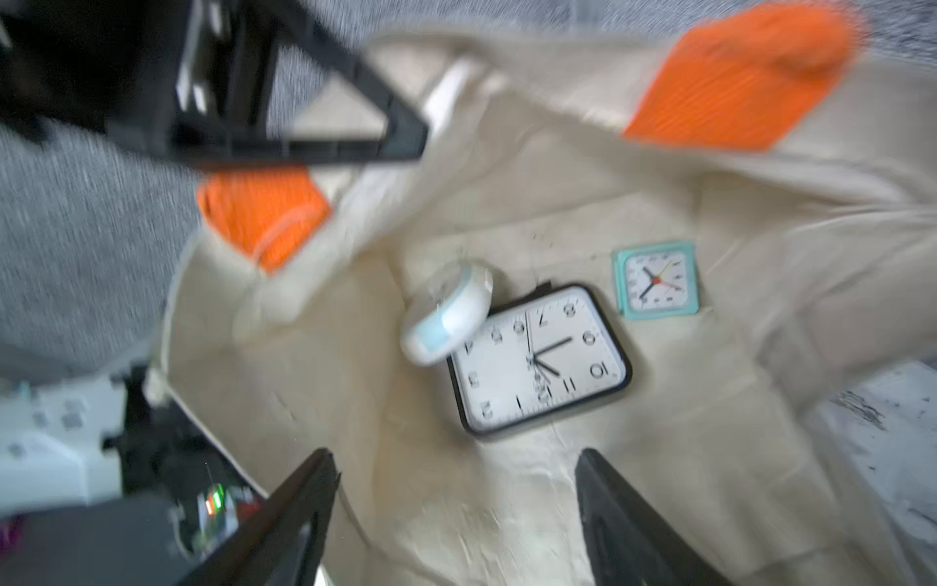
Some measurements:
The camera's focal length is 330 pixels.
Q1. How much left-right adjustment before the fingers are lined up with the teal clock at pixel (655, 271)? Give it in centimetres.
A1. 18.0 to the right

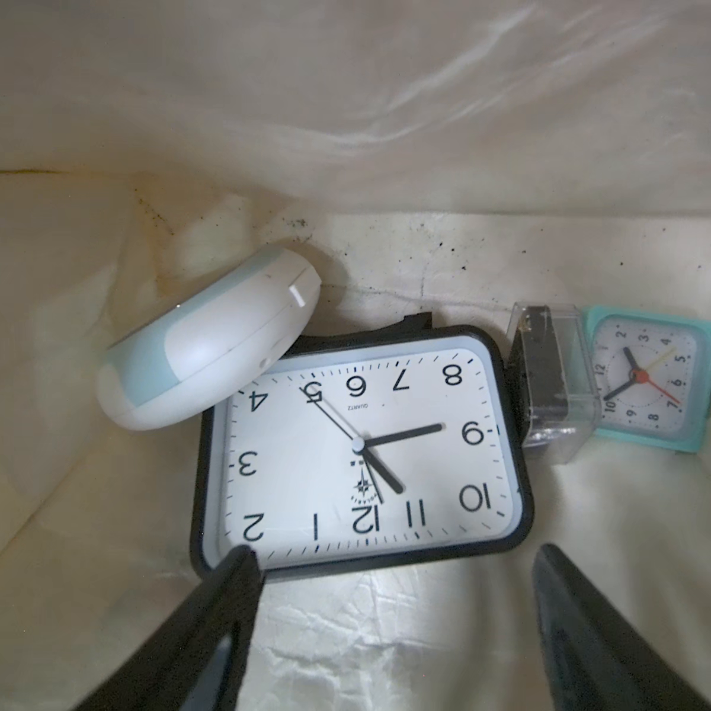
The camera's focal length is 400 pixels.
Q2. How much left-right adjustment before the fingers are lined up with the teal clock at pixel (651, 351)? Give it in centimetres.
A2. 12.8 to the right

